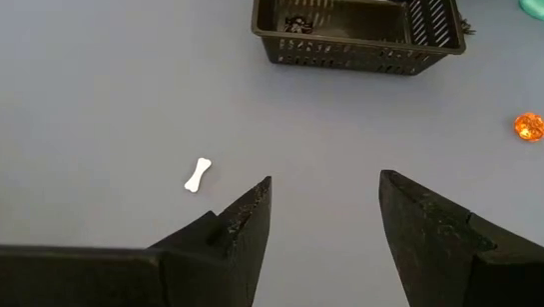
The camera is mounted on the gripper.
Prompt: Grasp planning: width of the orange pumpkin located at (530, 127)? [meters]
Response: 0.024 metres

Prompt: Guess how far the orange pumpkin located at (530, 127) is from the lens. [meters]
Response: 0.264 metres

